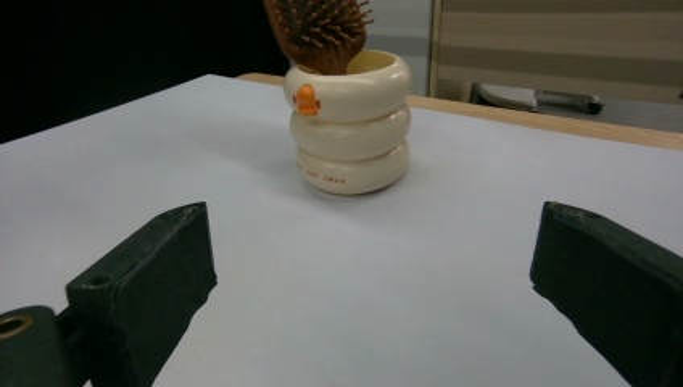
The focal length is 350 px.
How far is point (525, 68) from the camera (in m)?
1.295
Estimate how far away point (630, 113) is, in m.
1.779
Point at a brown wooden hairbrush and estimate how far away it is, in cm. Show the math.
Location: (319, 26)
Edges: (276, 37), (364, 37)
Size in pixels = 364 - 276 = 88 px
Real size ≈ 7.1 cm
Depth = focal length × real size / size in pixels = 350 × 7.1 / 88 = 28.2 cm
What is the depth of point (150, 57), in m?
0.992
